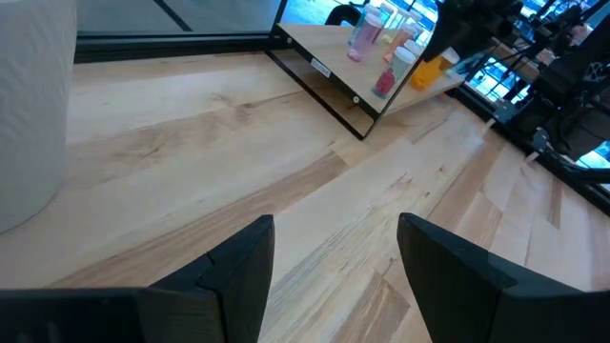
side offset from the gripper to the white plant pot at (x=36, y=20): Left 0.110 m
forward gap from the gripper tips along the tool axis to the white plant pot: 0.029 m
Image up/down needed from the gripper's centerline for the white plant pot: Up
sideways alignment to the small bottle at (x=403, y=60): Right 0.104 m
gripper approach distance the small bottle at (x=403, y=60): 0.298 m
